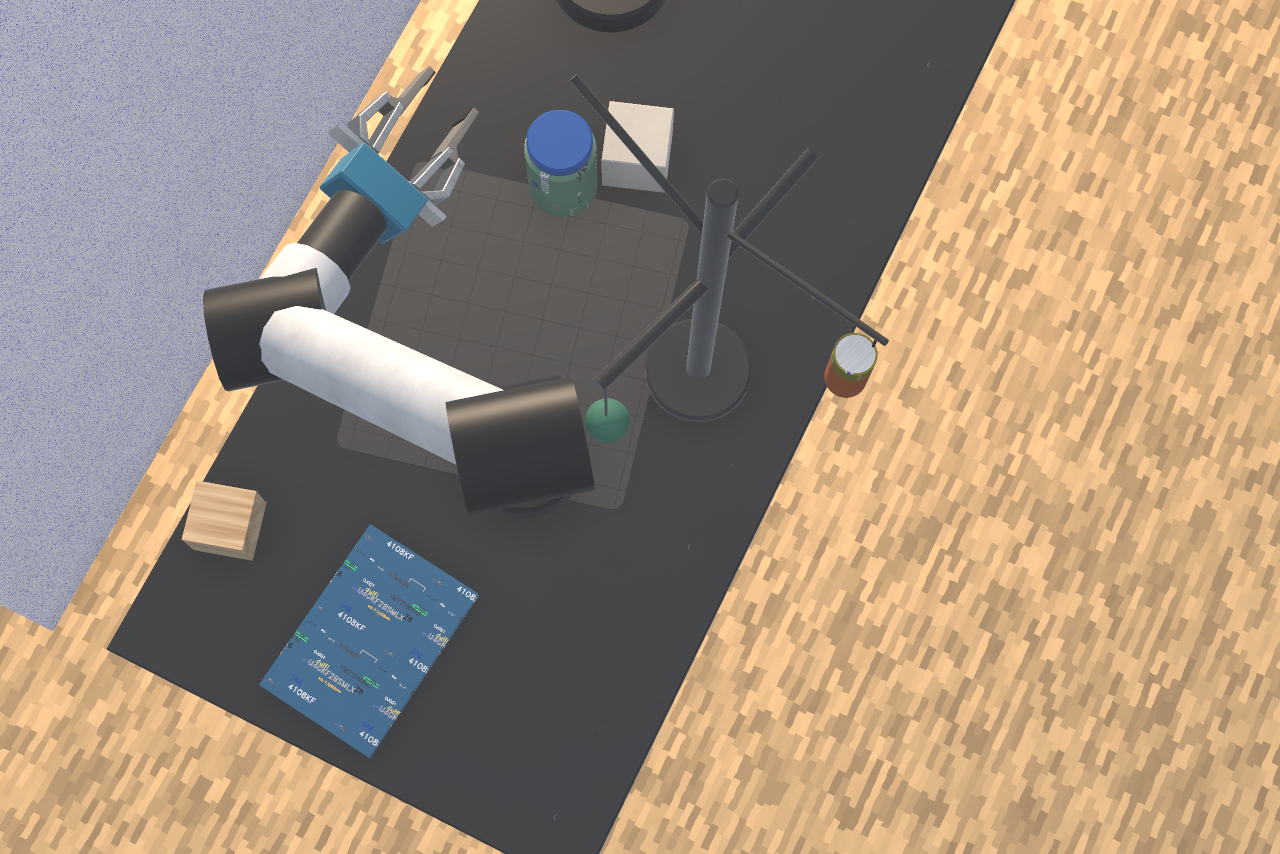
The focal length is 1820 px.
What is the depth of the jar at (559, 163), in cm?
174.2
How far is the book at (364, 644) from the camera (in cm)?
169.0
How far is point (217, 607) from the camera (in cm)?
172.7
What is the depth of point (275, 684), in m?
1.699
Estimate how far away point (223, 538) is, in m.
1.693
